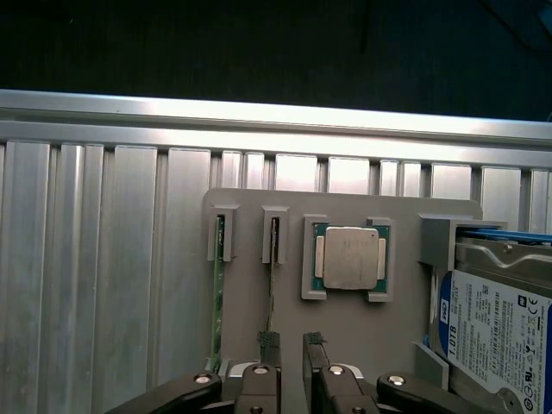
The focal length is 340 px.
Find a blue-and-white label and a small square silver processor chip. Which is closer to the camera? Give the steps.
Blue-and-white label: at (495, 331), depth ≈ 17.7 cm
Small square silver processor chip: at (349, 246), depth ≈ 23.5 cm
Compare the depths: 17.7 < 23.5
Closer: blue-and-white label
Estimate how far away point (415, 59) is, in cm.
110.4
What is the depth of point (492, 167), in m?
0.26
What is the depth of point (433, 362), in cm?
22.6
